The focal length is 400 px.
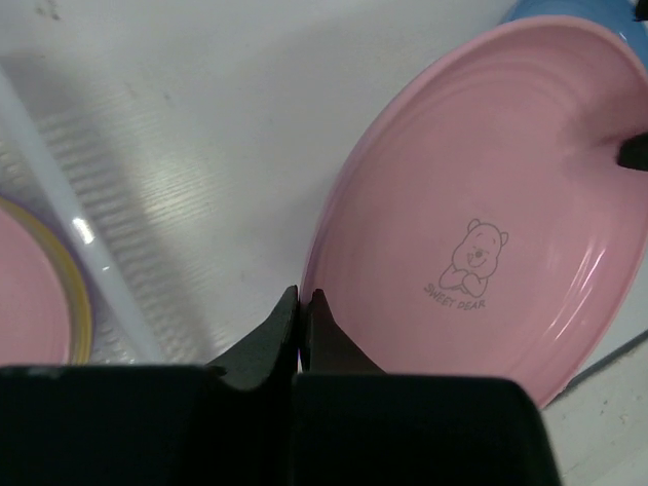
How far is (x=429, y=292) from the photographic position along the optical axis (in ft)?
0.606

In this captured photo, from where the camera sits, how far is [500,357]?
214 millimetres

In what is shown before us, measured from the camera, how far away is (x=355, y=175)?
0.143 metres

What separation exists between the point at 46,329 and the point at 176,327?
0.101 meters

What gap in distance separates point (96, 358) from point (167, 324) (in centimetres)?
6.0

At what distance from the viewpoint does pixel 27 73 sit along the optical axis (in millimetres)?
298

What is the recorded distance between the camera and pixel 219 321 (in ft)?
1.143

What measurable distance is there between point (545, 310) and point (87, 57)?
365mm

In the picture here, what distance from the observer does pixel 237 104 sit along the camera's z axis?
339 millimetres

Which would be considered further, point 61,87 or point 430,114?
point 61,87

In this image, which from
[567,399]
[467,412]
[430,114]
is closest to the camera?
[467,412]

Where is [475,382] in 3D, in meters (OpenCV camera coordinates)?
(0.012, 0.011, 0.033)

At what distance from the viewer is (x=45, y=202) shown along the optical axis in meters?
0.297

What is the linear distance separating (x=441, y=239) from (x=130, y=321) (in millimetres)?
187

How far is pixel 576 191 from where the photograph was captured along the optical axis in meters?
0.199

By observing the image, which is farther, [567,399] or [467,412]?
[567,399]

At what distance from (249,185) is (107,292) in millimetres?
150

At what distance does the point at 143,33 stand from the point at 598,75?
1.027 ft

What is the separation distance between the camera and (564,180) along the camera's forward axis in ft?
0.640

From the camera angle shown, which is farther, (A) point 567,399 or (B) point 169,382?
(A) point 567,399

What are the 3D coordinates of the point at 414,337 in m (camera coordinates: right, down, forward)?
(0.042, 0.044, 0.188)

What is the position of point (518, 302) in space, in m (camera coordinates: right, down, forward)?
(0.102, 0.031, 0.211)

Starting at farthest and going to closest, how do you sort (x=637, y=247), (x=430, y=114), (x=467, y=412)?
(x=637, y=247)
(x=430, y=114)
(x=467, y=412)
